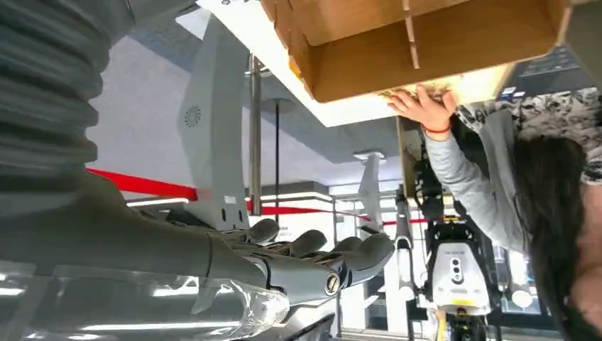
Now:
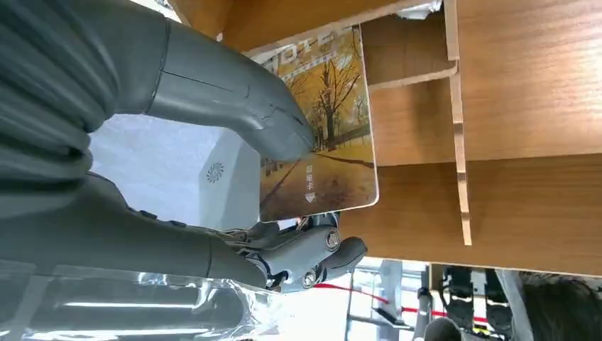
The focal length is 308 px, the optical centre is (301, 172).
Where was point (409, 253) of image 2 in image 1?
[386, 84]
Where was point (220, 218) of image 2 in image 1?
[207, 158]
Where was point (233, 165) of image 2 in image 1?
[209, 106]
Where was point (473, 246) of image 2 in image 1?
[426, 69]
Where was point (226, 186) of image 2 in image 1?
[207, 127]
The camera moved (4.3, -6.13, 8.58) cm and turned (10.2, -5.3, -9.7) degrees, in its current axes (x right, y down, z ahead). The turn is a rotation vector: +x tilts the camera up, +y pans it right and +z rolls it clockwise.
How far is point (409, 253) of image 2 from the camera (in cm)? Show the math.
In image 1: (386, 84)
Lens distortion: small
Corrected for the turn = (386, 84) rotated by (-10.2, 5.3, 9.7) degrees = (424, 157)
Shift in y = 157 - 253 = -96 px
Pixels from centre = 157 - 172 = -15 px
Depth = (focal length * move down - pixels from centre * move ahead) / shift = (308 * (-6.13) - (-15) * 8.58) / (-96) = (-1888.04 - (-128.7)) / (-96) = -1759.34 / (-96) = 18.3 cm
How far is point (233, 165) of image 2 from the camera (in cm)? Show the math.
In image 1: (209, 106)
Lens distortion: small
Corrected for the turn = (209, 106) rotated by (-10.2, 5.3, 9.7) degrees = (248, 151)
Shift in x = 248 - 233 = 15 px
Pixels from centre = 248 - 301 = -53 px
Depth = (focal length * move right - pixels from centre * move ahead) / shift = (308 * 4.3 - (-53) * 8.58) / 15 = (1324.4 - (-454.74)) / 15 = 1779.14 / 15 = 118.6 cm
